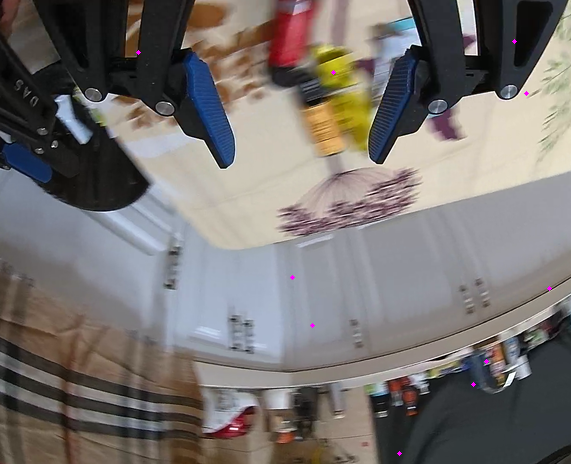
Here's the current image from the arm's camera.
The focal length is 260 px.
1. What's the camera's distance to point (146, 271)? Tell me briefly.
Measured from the camera, point (146, 271) is 564mm away.
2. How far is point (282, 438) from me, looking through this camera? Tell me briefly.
The scene depth at point (282, 438) is 1131mm.
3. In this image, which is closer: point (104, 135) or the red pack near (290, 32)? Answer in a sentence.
Between point (104, 135) and the red pack near (290, 32), the lens is nearest to the red pack near (290, 32).
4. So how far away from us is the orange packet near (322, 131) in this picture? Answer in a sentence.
Measured from the camera, the orange packet near (322, 131) is 194mm away.
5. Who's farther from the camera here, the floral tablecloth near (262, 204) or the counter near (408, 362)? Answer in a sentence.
Comparing how far the floral tablecloth near (262, 204) and the counter near (408, 362) are from the camera, the farther is the counter.
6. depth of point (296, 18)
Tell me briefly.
The picture puts point (296, 18) at a depth of 120mm.
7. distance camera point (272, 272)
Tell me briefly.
The estimated depth of point (272, 272) from the camera is 1214mm.
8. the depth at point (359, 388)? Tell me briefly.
Measured from the camera, point (359, 388) is 1284mm away.
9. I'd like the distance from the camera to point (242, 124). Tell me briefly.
Measured from the camera, point (242, 124) is 207mm away.
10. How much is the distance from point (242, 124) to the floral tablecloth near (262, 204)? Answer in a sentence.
Point (242, 124) and the floral tablecloth near (262, 204) sit about 104mm from each other.
